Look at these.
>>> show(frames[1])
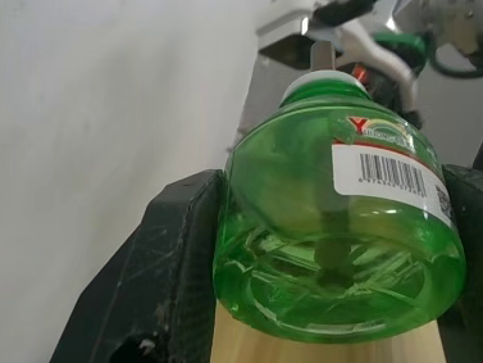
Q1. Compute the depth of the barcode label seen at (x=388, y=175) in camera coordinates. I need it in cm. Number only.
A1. 7.8

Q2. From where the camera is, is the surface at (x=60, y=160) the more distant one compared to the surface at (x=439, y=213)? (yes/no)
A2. Yes.

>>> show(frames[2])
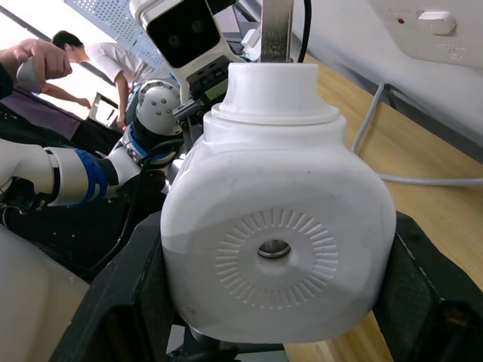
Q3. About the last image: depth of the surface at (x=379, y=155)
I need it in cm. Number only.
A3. 38.9

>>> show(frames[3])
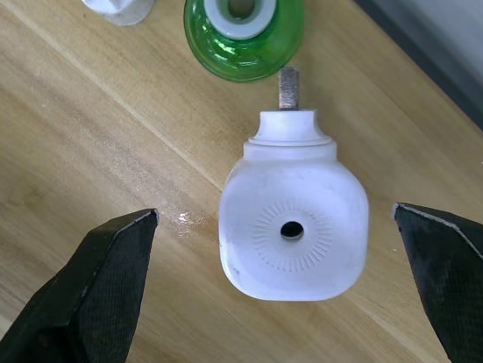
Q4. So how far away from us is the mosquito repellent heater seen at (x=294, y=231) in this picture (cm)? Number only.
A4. 11.0

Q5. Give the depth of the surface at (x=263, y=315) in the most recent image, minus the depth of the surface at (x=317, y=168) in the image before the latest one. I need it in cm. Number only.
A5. 10.0

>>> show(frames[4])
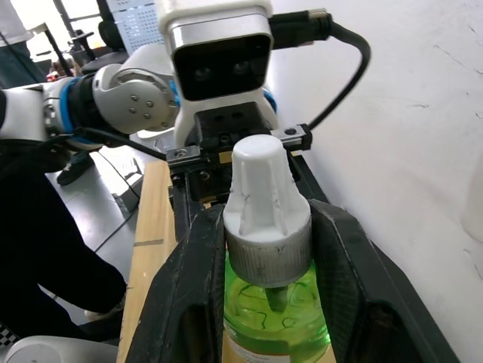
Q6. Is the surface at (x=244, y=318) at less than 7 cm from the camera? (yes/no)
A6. No.

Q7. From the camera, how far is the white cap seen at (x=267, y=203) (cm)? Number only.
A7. 8.2

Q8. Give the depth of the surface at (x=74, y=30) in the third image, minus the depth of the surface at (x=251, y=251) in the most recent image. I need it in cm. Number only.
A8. 5.8

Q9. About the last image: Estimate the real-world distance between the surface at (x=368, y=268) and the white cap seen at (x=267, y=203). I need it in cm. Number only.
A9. 3.0

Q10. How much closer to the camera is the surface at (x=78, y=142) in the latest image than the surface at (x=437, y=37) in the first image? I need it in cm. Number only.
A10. 6.9

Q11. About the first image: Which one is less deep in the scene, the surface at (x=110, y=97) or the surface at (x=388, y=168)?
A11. surface at (x=388, y=168)

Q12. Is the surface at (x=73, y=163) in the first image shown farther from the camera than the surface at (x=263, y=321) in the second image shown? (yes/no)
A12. Yes.

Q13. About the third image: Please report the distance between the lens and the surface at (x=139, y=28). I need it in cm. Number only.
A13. 14.0

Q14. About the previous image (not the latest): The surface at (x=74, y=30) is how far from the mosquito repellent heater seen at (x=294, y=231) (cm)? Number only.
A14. 12.1

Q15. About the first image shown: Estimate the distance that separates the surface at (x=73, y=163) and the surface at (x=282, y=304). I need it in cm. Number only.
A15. 26.2

